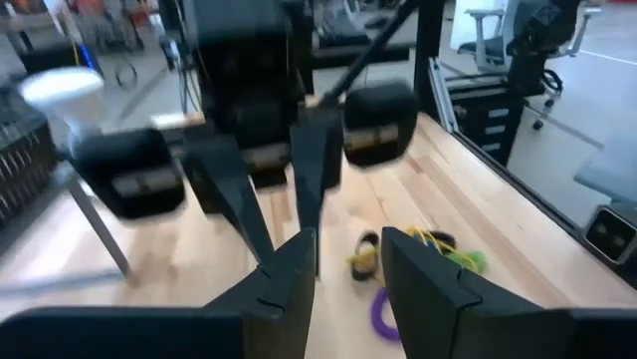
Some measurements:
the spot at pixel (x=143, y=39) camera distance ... 472.4 centimeters
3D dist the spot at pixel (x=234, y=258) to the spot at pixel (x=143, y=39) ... 549.2 centimeters
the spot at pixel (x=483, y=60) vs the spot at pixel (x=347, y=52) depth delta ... 162.3 centimeters
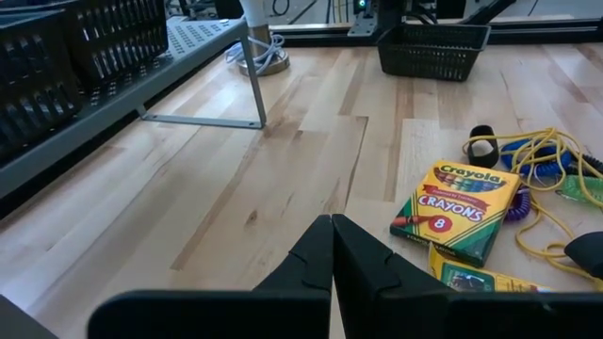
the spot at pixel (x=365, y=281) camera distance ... 6.7 centimeters
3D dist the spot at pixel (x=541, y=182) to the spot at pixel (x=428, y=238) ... 14.1 centimeters
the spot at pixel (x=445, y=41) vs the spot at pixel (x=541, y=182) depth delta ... 24.9 centimeters
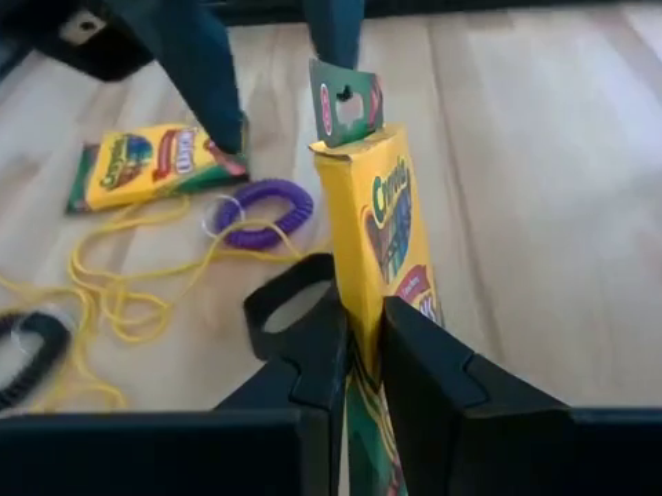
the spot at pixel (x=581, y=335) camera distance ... 19.4 centimeters
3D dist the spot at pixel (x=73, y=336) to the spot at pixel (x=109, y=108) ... 20.4 centimeters
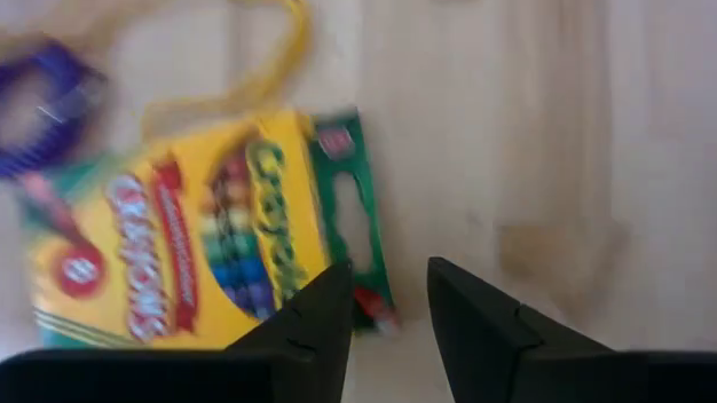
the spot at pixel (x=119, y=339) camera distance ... 10.4 centimeters
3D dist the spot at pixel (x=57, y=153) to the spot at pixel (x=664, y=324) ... 18.9 centimeters
